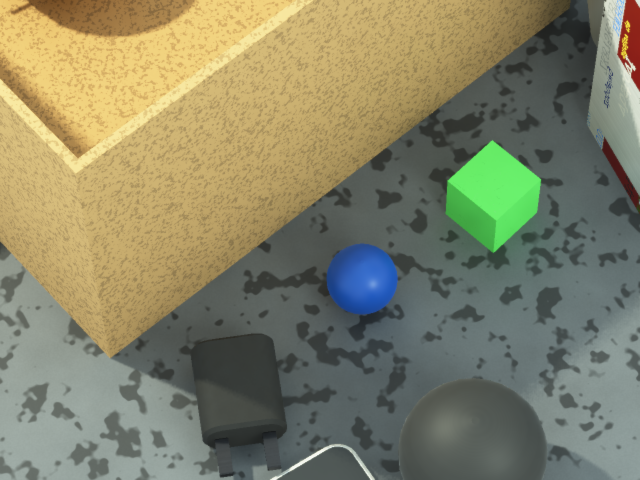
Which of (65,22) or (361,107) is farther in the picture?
(65,22)

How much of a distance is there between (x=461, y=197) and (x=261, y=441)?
0.151 meters

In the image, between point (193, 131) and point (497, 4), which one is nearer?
point (193, 131)

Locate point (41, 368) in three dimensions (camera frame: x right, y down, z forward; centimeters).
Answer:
(-13.1, 6.0, 121.6)

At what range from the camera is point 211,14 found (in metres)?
1.310

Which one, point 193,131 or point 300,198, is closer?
point 193,131

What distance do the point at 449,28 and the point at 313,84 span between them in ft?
0.307

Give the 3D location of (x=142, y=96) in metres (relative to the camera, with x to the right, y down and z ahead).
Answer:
(-0.088, -0.071, 1.287)

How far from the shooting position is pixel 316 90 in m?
1.175

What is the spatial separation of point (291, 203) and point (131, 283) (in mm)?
102

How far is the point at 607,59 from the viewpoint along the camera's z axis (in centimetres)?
121.2

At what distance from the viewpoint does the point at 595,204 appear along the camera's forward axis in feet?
4.122

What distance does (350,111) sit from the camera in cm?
121.6

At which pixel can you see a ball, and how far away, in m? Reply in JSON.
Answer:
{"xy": [362, 279], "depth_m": 1.202}

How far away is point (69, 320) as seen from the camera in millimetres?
1229

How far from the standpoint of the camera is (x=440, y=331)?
4.014 ft

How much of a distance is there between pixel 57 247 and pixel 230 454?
12.3 cm

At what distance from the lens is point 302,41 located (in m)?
1.131
